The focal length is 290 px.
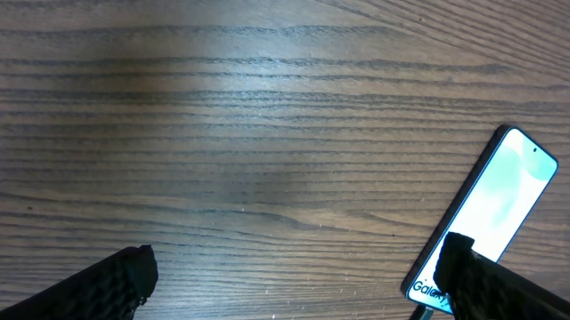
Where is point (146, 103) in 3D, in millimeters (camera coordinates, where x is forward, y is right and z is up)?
(147, -71, 29)

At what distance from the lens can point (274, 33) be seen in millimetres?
156

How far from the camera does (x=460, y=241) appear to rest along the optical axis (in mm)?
85

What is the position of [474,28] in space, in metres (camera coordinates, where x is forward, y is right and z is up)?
(0.192, 0.126, 0.089)

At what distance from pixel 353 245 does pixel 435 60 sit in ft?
0.45

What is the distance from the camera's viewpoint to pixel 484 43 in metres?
0.20

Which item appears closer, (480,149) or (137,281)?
(137,281)

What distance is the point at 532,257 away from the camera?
278 millimetres

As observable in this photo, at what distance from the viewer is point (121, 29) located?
0.445ft

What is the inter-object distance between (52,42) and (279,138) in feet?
0.38

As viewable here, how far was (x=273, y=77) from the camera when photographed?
0.531ft

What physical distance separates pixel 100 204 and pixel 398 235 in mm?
199

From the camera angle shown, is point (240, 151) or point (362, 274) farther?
point (362, 274)

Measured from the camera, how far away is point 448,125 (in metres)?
0.21

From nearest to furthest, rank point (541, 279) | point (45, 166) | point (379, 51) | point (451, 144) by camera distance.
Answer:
point (45, 166) → point (379, 51) → point (451, 144) → point (541, 279)

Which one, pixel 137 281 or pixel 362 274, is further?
pixel 362 274

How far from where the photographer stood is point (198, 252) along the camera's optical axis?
0.577 feet

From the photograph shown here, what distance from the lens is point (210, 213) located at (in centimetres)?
17.2

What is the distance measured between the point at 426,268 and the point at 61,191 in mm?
250

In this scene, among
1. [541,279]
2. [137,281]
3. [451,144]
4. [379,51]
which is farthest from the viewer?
[541,279]

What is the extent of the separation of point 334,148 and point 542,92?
0.18 metres

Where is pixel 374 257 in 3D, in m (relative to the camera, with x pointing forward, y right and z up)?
(0.218, 0.067, -0.073)

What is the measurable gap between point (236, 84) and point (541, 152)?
24.5cm
